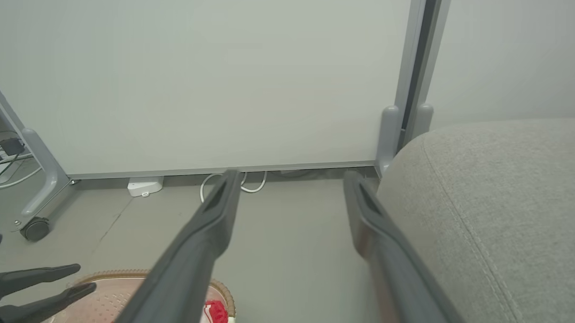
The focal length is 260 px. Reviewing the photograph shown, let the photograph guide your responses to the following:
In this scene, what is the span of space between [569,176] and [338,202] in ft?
1.687

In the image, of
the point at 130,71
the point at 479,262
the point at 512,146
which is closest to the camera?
the point at 479,262

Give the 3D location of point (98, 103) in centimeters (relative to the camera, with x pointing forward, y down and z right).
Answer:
(63.9, -14.1, -46.1)

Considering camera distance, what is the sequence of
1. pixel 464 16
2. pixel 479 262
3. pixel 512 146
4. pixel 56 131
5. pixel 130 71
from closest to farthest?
pixel 479 262, pixel 512 146, pixel 464 16, pixel 130 71, pixel 56 131

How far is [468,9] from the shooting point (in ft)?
1.595

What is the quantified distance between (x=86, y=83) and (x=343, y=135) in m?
0.627

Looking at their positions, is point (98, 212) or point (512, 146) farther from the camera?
point (98, 212)

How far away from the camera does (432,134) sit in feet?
1.140

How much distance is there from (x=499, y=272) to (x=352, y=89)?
0.485m

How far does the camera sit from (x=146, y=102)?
2.074 feet

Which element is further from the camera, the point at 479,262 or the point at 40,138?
the point at 40,138

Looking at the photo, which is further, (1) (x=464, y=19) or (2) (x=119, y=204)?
(2) (x=119, y=204)

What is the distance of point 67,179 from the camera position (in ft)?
2.585

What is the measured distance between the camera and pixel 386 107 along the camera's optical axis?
2.037 feet

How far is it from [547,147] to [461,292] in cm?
19.3

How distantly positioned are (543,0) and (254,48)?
1.886ft

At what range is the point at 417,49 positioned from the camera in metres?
0.542

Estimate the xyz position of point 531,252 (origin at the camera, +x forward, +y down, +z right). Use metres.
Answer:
(0.178, 0.067, 0.180)

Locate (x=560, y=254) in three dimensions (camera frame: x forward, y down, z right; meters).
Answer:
(0.170, 0.066, 0.194)

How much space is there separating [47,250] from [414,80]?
1.004 m

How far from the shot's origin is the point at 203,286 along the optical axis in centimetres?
7.2

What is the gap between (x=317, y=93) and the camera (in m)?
0.605

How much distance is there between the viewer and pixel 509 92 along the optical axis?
58.2 cm
